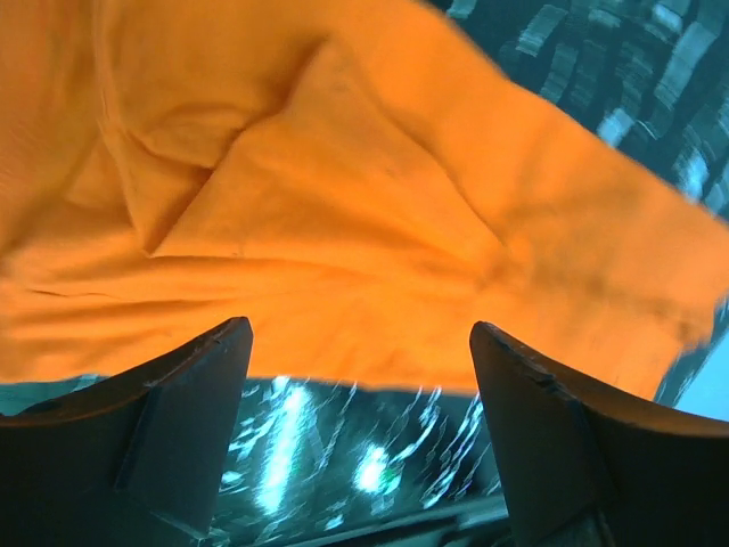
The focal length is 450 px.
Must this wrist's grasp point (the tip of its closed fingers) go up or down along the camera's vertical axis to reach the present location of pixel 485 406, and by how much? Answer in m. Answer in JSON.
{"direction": "down", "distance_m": 0.021}

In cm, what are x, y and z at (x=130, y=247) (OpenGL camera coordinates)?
(-10.0, 1.3, -18.7)

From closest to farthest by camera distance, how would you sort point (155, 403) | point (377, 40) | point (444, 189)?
point (155, 403) → point (377, 40) → point (444, 189)

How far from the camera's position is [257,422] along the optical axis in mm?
274

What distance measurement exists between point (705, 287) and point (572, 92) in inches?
12.65

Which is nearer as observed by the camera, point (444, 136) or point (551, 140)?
point (444, 136)

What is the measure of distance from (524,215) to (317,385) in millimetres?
169

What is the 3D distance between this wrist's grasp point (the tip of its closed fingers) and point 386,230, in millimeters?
99

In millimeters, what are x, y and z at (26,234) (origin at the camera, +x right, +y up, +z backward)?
(-133, 17, -172)

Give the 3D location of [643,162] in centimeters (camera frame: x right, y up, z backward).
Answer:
(20.0, 8.3, -31.8)

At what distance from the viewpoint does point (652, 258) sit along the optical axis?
378 millimetres

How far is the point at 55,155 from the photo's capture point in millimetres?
166

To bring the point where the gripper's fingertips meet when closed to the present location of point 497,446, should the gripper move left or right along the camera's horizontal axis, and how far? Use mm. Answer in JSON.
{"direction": "right", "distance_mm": 39}

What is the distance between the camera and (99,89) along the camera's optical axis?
161 mm

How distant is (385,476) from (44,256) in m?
0.29

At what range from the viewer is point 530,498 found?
3.92 inches

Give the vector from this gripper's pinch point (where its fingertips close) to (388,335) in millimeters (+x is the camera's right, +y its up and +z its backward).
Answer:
(16, -17, -132)

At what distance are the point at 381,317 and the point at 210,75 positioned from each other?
158mm

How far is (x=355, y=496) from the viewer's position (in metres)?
0.36

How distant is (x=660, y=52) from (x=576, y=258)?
13.9cm

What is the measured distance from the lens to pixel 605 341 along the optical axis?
40.8cm

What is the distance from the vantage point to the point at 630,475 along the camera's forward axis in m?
0.06

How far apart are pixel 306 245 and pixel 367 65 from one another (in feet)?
0.28

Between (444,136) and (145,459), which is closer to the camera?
(145,459)

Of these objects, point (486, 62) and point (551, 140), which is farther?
point (551, 140)

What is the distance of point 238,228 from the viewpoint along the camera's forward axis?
0.20 metres

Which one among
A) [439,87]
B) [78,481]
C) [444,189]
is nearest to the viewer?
[78,481]
